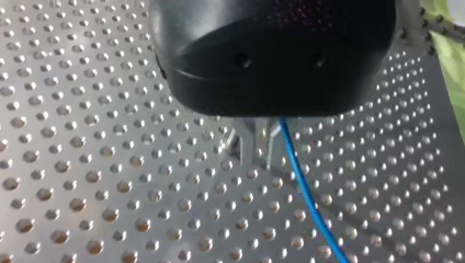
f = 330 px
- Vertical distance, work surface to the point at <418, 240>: 0.0 cm
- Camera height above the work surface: 20.6 cm
